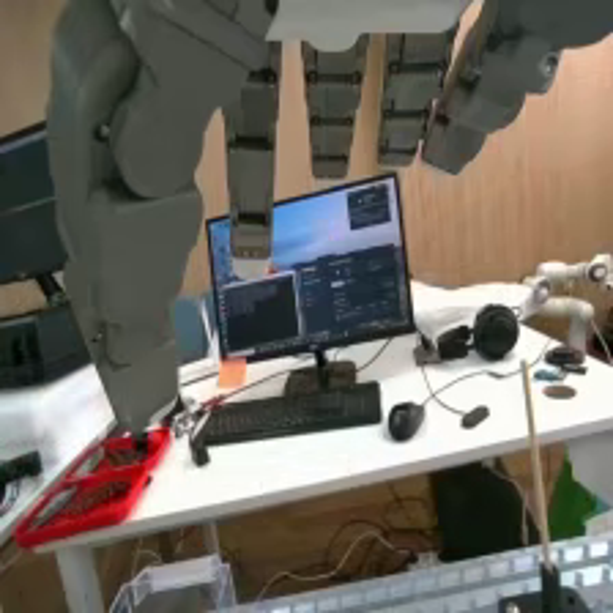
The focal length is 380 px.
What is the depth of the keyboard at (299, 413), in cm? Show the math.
Real span ≈ 42.4 cm
Edge pixels: (204, 427), (378, 402)
Apparent span = √((378 - 204)² + (427 - 402)²) = 176 px
Distance = focal length × real span / apparent span = 380 × 42.4 / 176 = 91.5 cm
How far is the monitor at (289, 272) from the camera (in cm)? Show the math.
Real span ≈ 53.5 cm
Edge pixels: (215, 285), (406, 253)
Apparent span = √((406 - 215)² + (285 - 253)²) = 194 px
Distance = focal length × real span / apparent span = 380 × 53.5 / 194 = 104.8 cm
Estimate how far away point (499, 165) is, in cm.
246.3
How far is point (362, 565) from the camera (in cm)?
151.5
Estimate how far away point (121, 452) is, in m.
0.888
